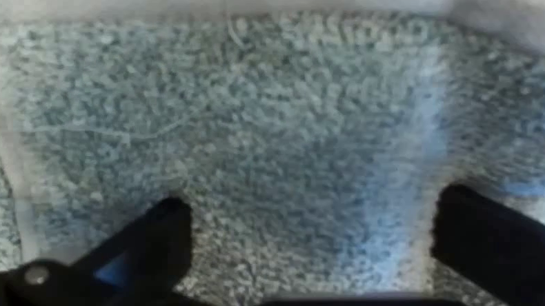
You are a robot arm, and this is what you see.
**Is the spot at (389,196) further away from the camera than the spot at (483,7)? Write 1 for yes and 0 for no.**
1

**Seen from the camera, which is farther off, the spot at (345,245) or the spot at (508,254)?**
The spot at (345,245)

**Which lies at the greater depth: the spot at (332,168) or the spot at (186,18)?**
The spot at (332,168)

**what is distance between the spot at (483,7) and the spot at (332,168)
Spell it out.**
Five centimetres

**If I drew a straight line from the spot at (186,18) to the spot at (389,196), how long would it be? Spell it out.**
Eight centimetres

**Tell me the distance from the viewpoint to the spot at (334,9). Spell it out.**
Thirteen centimetres

